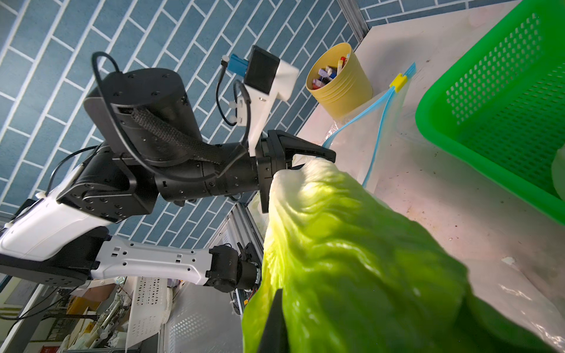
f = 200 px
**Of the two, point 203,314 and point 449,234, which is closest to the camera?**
Point 449,234

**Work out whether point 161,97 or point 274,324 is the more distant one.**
Point 161,97

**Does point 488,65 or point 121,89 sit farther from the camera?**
Point 488,65

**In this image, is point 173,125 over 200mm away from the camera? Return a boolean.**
False

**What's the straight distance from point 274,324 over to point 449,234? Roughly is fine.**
343mm

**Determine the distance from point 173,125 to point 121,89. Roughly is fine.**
42mm

